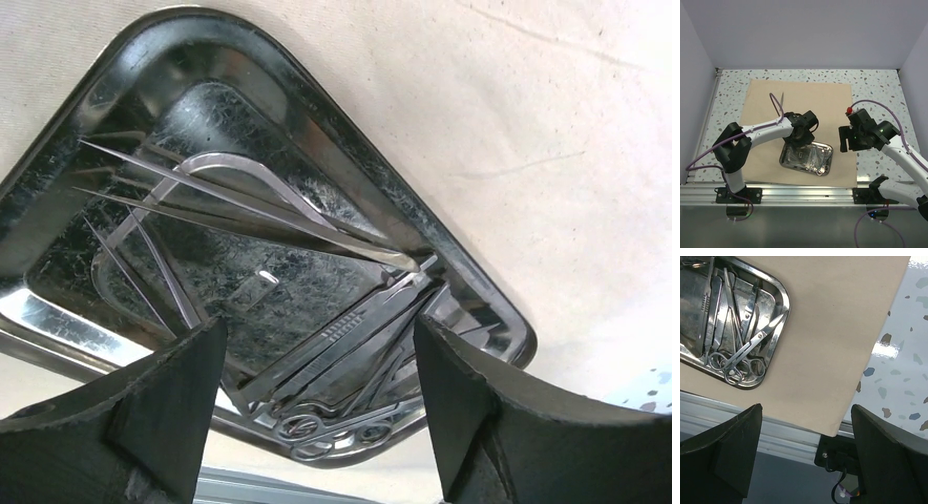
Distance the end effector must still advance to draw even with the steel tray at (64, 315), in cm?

1.5 centimeters.

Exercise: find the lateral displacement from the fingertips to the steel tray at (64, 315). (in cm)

10.9 centimeters to the left.

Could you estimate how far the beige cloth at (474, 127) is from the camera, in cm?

15.1 centimeters.

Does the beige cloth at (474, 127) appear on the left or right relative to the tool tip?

Right.

